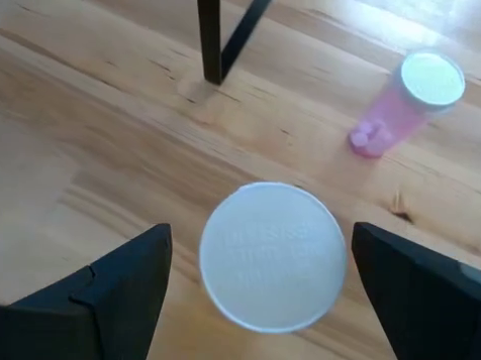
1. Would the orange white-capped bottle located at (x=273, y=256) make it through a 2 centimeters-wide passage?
No.
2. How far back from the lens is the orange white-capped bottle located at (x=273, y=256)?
From the lens, the orange white-capped bottle located at (x=273, y=256) is about 9.4 centimeters away.
